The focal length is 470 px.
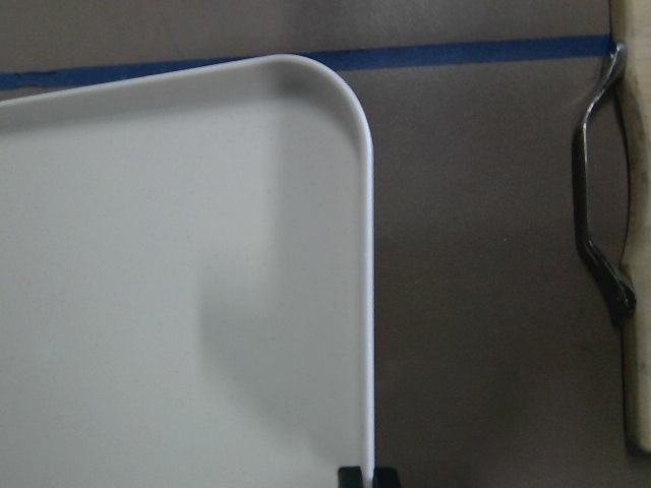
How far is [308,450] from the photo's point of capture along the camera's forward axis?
206 mm

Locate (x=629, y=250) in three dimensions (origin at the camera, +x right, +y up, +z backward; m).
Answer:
(0.133, -0.004, -0.207)

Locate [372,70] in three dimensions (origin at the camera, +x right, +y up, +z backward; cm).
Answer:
(2.2, 8.4, -22.9)

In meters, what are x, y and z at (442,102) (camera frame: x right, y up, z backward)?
(0.055, 0.067, -0.225)

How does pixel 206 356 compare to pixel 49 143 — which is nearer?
pixel 206 356

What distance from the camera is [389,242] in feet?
0.747

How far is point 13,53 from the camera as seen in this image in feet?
0.840

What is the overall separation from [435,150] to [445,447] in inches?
5.58

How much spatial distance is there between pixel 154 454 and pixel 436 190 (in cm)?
18.1

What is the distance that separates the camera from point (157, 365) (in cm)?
21.9

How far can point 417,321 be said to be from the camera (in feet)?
0.741

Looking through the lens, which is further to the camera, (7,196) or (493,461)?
(7,196)

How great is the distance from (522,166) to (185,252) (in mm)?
161

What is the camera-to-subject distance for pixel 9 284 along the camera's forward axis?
24.1 cm

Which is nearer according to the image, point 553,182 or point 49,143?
point 553,182

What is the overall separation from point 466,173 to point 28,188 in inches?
8.69

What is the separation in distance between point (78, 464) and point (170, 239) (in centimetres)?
12.0

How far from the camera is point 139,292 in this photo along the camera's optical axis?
0.222m

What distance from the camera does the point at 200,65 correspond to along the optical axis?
239 mm

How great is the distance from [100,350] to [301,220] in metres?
0.117

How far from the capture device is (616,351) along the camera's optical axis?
21.4 centimetres
